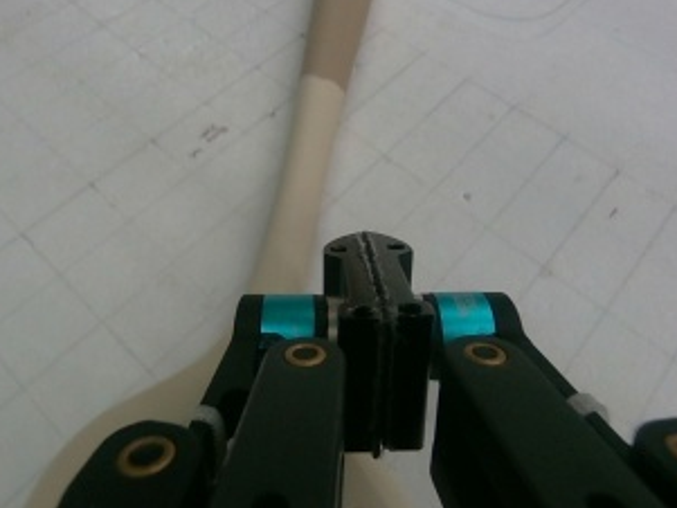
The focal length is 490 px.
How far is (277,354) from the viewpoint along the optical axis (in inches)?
2.60

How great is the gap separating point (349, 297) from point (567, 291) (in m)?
0.089

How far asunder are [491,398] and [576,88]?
15.6cm

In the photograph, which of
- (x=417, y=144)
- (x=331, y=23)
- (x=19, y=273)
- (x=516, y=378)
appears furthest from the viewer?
(x=331, y=23)

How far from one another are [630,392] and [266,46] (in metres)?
0.159

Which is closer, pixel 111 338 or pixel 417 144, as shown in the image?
pixel 111 338

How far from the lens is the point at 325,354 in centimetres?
6.6

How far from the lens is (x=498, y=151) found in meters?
0.162

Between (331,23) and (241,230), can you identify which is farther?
(331,23)

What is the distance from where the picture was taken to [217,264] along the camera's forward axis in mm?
136

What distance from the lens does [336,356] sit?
66 mm

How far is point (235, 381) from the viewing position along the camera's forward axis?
68 mm

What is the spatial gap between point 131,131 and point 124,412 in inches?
3.54

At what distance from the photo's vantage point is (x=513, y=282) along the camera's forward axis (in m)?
0.140

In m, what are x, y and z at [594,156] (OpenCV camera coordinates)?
(0.083, -0.032, 0.164)

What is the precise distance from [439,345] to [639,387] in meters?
0.083

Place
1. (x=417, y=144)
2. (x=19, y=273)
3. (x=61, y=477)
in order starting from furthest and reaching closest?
1. (x=417, y=144)
2. (x=19, y=273)
3. (x=61, y=477)

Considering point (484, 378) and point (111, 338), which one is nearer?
point (484, 378)

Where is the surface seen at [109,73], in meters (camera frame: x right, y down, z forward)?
(-0.081, -0.064, 0.168)

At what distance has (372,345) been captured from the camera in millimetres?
72

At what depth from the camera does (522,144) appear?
16.4 centimetres

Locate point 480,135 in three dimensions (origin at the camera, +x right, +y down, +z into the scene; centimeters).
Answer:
(4.7, -3.9, 16.5)

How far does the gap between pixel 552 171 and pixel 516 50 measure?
56 millimetres
